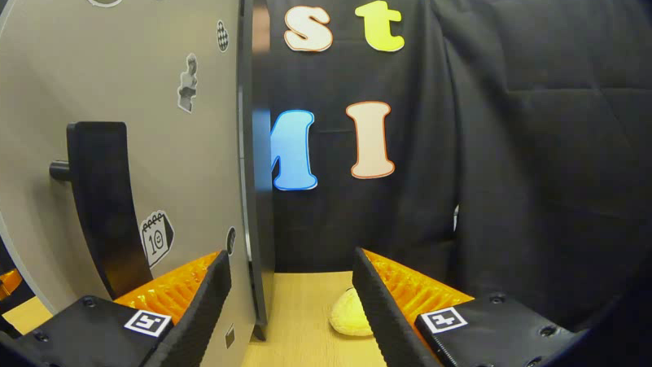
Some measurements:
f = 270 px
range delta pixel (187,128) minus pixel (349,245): -74.7 centimetres
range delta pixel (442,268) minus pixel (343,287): 15.4 centimetres
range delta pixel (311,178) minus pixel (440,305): 78.9 centimetres
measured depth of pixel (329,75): 87.2 centimetres
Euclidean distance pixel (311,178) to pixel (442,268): 68.8 centimetres
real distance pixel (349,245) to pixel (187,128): 84.4 centimetres
